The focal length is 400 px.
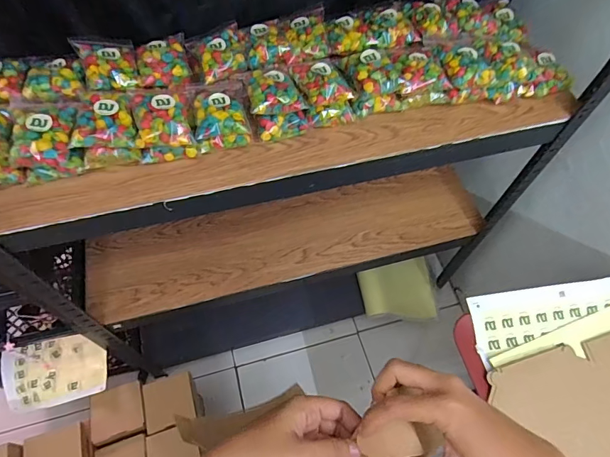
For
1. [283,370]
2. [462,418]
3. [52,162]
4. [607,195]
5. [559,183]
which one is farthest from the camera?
[283,370]

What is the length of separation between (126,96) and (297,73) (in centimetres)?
24.7

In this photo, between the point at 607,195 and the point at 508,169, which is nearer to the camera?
the point at 607,195

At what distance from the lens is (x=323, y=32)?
0.631 meters

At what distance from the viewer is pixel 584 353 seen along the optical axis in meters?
0.655

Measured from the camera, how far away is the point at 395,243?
0.950m

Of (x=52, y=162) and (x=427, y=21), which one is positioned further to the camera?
(x=427, y=21)

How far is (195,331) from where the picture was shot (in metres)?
1.239

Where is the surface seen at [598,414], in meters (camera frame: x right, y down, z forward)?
(0.447, 0.284, 0.613)

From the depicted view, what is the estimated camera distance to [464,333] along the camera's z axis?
0.651 m

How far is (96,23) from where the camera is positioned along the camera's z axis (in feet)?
2.356

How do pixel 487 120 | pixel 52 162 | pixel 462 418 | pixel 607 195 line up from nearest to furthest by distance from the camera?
pixel 462 418 < pixel 52 162 < pixel 487 120 < pixel 607 195

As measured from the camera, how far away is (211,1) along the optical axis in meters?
0.750

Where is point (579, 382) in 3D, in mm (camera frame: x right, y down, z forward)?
(434, 244, 636)

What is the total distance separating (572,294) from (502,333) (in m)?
0.152

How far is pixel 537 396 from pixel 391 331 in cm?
75.0

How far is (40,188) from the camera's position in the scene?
54.0 cm

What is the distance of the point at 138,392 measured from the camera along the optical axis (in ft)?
3.235

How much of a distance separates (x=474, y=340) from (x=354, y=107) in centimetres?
41.8

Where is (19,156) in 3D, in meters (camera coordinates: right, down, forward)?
(-0.359, -0.091, 0.506)

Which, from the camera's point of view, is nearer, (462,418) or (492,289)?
(462,418)

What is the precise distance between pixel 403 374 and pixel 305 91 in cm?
42.1

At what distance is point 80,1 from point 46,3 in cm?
5.2
